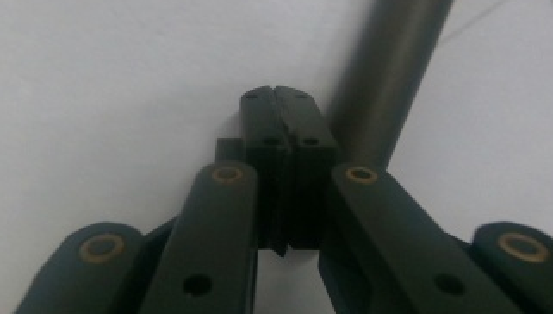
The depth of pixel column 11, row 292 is 4 inches.
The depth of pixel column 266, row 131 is 3 inches.
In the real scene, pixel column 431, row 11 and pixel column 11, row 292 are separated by 6 inches, point to point.
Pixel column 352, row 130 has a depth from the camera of 4 inches.
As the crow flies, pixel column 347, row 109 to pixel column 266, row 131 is 1 inch.
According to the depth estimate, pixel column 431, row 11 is 4 inches from the camera.
